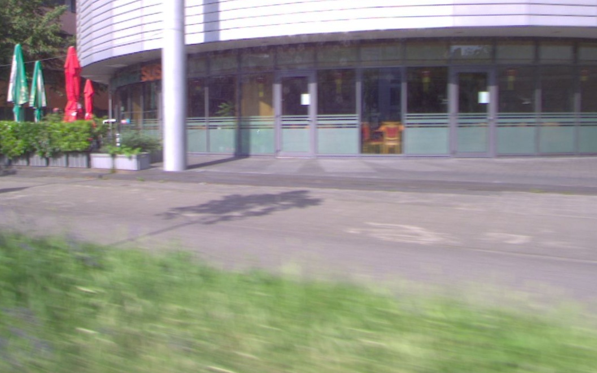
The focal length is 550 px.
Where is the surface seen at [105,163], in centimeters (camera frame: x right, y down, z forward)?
(-537, -60, 1492)

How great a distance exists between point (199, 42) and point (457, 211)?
986cm

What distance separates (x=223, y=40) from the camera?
1546 cm

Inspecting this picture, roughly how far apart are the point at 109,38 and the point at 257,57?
560 centimetres

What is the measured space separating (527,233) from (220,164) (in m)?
9.65

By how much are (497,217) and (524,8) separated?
809cm

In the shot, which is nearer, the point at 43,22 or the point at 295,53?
the point at 295,53

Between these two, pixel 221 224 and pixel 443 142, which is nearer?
pixel 221 224

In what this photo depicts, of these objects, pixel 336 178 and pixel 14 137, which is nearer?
pixel 336 178

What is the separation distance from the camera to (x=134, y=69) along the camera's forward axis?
22037 mm

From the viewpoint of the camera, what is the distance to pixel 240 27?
49.7ft

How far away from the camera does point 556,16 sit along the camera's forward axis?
47.2 feet

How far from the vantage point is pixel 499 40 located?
15810mm

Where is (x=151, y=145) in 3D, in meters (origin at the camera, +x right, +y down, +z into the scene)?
(-4.46, -1.18, 16.43)

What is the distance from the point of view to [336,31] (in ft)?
47.4

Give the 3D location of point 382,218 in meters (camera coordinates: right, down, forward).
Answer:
(1.18, 0.44, 8.22)

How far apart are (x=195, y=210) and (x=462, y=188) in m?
5.13

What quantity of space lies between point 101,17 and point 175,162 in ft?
26.2

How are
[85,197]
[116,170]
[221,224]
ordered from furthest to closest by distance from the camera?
[116,170], [85,197], [221,224]

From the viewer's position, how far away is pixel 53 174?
15.2 metres

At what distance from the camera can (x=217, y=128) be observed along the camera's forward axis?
21655mm

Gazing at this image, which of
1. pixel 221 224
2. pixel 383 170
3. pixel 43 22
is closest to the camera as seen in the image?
pixel 221 224

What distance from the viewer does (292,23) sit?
48.1 ft
